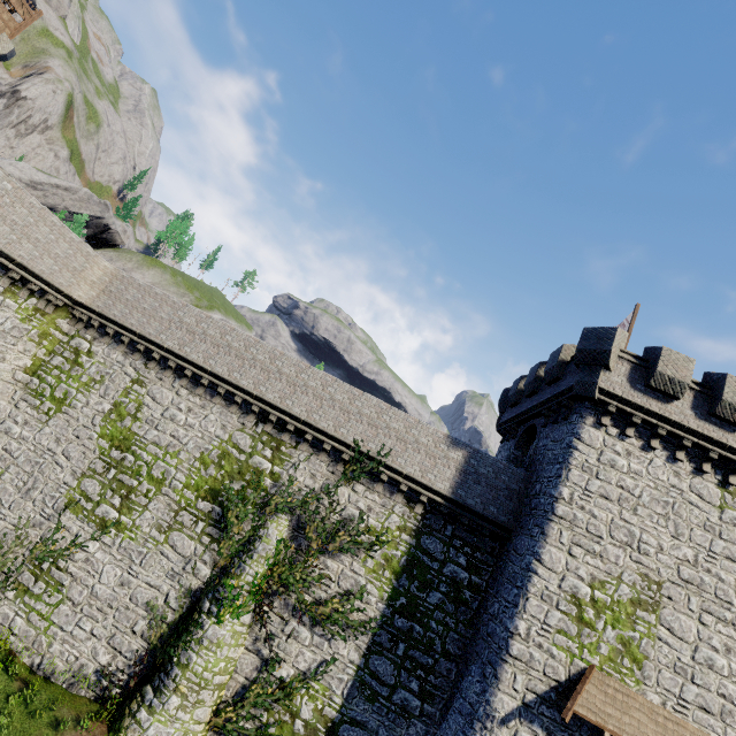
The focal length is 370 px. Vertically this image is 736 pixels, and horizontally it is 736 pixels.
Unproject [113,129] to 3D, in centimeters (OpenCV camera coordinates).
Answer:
(-5364, -5025, 7750)

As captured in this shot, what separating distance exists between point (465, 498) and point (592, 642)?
6214 mm

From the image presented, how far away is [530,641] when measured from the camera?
12.6 metres

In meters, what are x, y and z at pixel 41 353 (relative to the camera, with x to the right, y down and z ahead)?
(-16.86, -0.74, 19.03)

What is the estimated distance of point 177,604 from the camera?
611 inches

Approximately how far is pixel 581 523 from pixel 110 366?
2262 centimetres

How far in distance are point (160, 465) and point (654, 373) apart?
21872 millimetres

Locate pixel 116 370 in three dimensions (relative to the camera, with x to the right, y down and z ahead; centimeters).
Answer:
(-1286, 15, 1883)

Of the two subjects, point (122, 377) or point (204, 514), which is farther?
point (122, 377)

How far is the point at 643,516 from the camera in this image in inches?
547

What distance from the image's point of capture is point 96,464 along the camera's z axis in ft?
56.9

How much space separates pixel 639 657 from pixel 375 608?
940cm

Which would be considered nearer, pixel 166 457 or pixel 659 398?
pixel 659 398

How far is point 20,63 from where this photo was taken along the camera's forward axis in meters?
61.7

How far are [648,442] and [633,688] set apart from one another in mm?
8429

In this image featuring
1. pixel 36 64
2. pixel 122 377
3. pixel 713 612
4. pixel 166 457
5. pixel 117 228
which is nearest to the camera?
pixel 713 612

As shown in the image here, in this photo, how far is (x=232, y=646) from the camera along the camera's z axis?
47.8ft

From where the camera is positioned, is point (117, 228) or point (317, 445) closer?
point (317, 445)

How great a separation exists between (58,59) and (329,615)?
98.5m

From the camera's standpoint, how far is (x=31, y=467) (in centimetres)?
1728

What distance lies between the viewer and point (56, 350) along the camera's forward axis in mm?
19188

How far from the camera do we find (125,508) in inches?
658

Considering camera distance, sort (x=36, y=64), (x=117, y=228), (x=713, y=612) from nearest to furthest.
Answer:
(x=713, y=612), (x=117, y=228), (x=36, y=64)
